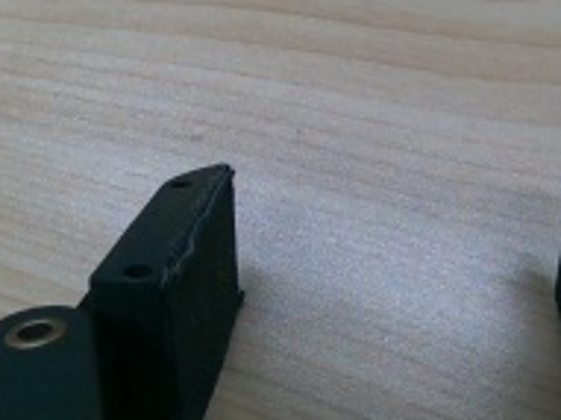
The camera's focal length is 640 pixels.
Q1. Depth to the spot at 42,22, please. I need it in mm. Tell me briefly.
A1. About 143 mm.

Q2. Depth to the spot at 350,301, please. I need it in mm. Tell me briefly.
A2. About 106 mm.

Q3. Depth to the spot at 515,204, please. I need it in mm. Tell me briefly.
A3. About 112 mm.

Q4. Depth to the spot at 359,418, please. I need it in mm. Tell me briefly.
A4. About 97 mm.

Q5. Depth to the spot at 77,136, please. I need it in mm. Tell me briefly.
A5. About 127 mm.

